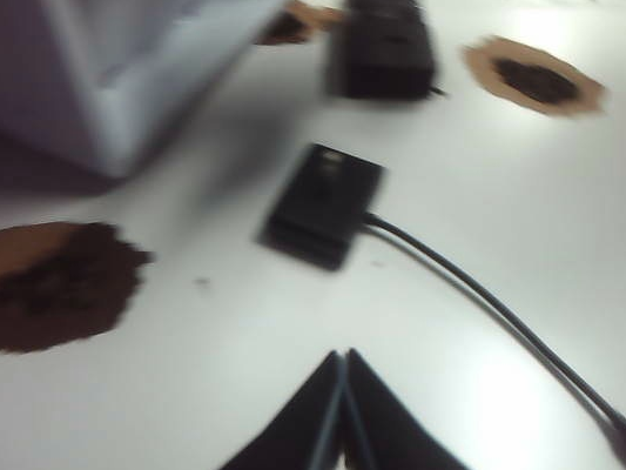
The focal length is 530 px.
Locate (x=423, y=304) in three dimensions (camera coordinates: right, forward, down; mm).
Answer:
(60, 288, 38)

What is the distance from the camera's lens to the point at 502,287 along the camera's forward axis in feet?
0.967

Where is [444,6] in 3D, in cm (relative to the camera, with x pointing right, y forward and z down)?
(11.2, 44.8, -19.4)

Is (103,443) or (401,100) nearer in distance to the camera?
(103,443)

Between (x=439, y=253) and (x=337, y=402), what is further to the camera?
(x=439, y=253)

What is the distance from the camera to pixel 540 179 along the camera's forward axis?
1.121ft

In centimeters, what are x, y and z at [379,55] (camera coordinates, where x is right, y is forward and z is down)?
(4.6, 36.6, -12.4)

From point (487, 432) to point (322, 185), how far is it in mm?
154

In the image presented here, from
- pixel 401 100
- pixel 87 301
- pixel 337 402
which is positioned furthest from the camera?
pixel 401 100

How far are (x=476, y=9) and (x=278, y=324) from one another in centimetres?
33.2

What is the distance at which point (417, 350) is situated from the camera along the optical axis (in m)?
0.273

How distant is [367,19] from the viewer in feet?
1.269

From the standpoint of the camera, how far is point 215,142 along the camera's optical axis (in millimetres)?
355

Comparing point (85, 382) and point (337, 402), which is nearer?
point (337, 402)

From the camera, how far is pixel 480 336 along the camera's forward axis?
0.277 metres

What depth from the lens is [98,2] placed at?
1.056 feet

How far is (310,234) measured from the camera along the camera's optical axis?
29.0 cm

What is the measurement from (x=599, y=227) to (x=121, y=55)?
0.325 metres

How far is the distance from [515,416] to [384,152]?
0.589 feet

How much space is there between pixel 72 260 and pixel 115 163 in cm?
6.1

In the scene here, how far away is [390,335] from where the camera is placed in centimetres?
27.7

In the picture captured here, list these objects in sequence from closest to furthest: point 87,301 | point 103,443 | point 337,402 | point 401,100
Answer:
point 337,402
point 103,443
point 87,301
point 401,100

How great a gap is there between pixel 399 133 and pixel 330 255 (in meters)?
0.118
